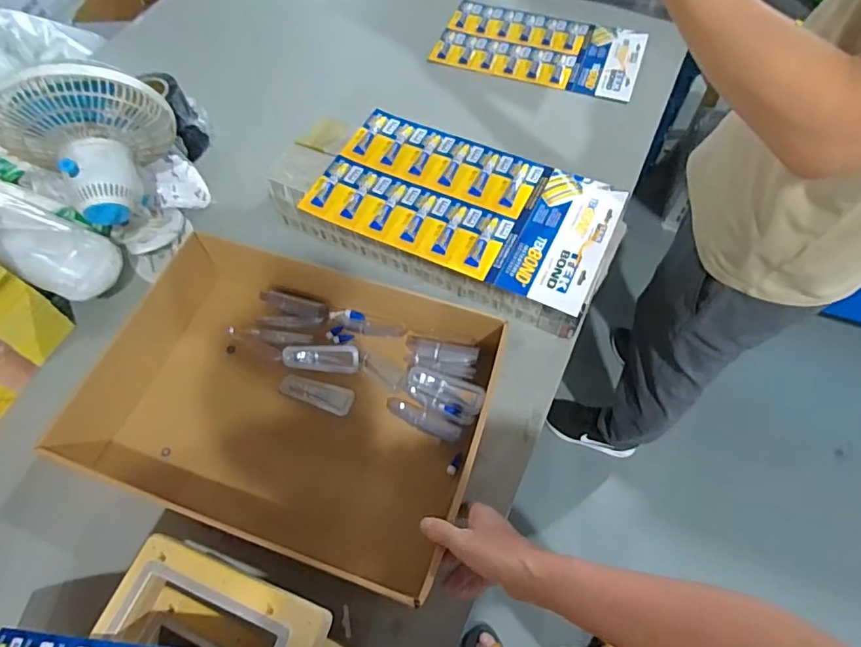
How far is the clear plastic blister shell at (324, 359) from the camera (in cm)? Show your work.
Opposite edges: (280, 359), (360, 359)
True size ~ 11.5 cm
Size in pixels = 360 - 280 = 80 px
Focal length ~ 520 px
Distance = focal length * true size / size in pixels = 520 * 11.5 / 80 = 74.8 cm
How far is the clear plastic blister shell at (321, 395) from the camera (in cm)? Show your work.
Opposite edges: (282, 379), (351, 406)
True size ~ 10.7 cm
Size in pixels = sqrt((351 - 282)**2 + (406 - 379)**2) = 74 px
Distance = focal length * true size / size in pixels = 520 * 10.7 / 74 = 75.2 cm
